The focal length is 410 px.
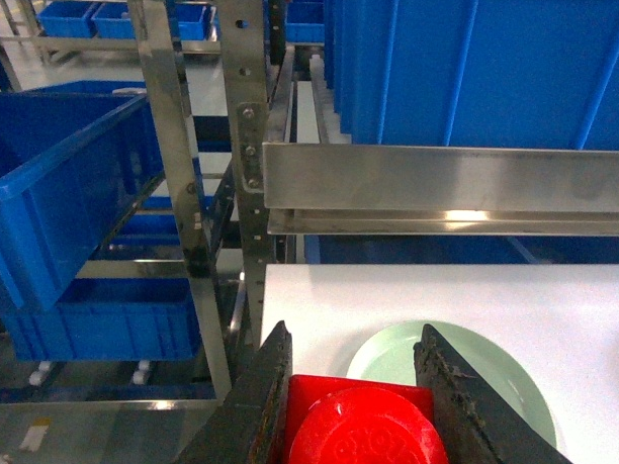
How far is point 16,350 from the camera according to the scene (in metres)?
0.912

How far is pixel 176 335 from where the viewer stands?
2.960 feet

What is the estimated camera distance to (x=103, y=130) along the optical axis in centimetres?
61.7

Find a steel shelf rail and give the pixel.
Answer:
[445,190]

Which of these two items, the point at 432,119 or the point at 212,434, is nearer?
the point at 212,434

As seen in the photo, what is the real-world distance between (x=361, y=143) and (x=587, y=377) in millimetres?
325

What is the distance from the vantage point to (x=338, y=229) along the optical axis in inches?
17.42

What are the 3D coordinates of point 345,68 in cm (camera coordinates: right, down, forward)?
(3.4, -15.5, 38.3)

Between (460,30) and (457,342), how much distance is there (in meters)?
0.293

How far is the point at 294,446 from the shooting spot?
2.80 inches

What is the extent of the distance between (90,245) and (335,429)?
62.2cm

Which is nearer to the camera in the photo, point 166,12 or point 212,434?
point 212,434

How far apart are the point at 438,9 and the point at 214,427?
359 millimetres

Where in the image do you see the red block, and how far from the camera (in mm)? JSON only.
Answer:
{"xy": [369, 423], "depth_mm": 71}

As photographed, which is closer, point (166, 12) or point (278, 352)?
point (278, 352)

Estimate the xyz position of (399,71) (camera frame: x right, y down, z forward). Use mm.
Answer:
(79, -141, 354)

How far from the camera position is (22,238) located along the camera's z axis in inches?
17.39

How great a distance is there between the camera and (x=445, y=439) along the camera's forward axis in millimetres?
74

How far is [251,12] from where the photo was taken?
0.403 metres
